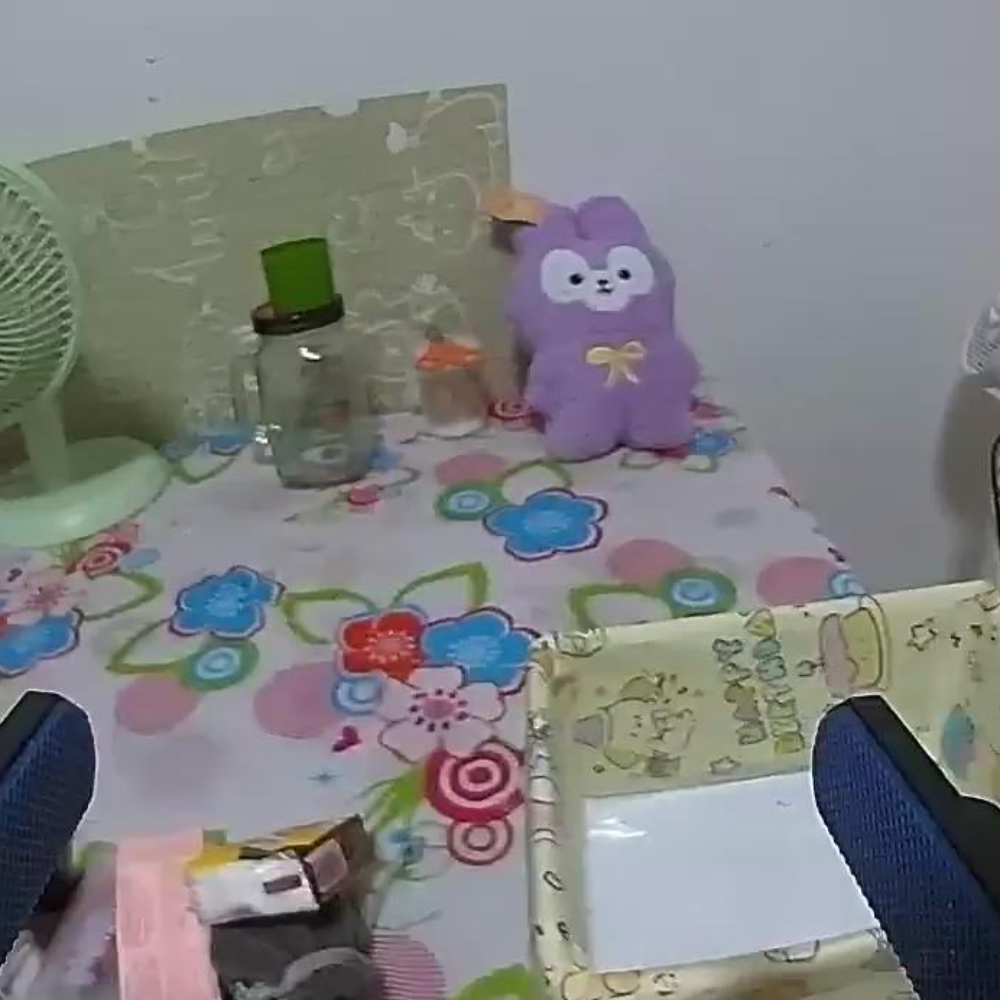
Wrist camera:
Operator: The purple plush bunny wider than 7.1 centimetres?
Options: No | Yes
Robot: Yes
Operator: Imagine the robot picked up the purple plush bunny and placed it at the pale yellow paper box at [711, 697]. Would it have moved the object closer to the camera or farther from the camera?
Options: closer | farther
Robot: closer
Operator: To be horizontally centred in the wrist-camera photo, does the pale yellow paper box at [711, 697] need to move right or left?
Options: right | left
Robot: left
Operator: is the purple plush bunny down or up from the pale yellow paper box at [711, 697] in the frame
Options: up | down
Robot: up
